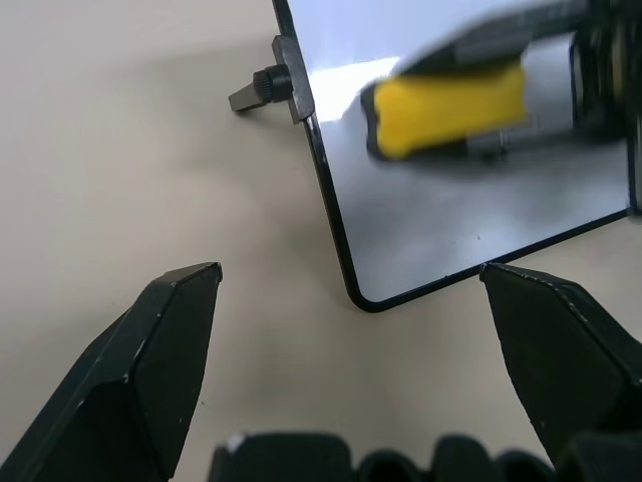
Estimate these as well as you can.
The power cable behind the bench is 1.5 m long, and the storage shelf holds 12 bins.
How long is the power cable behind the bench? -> The power cable behind the bench is 1.5 m long.
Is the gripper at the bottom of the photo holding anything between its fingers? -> No, there is nothing between its two dark fingers.
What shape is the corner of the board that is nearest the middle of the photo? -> Rounded
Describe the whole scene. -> Two dark gripper fingers reach in from the lower corners over a plain beige surface. Beyond them is a shiny, pale board with a black rim and a dark clamp-like piece on its left edge. A blurred black device with a yellow part is over the board at the upper right.
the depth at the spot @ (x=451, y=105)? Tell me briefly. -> Maybe 0.179 metres.
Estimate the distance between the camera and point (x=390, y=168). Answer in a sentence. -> It's roughly 0.177 metres from the lens.
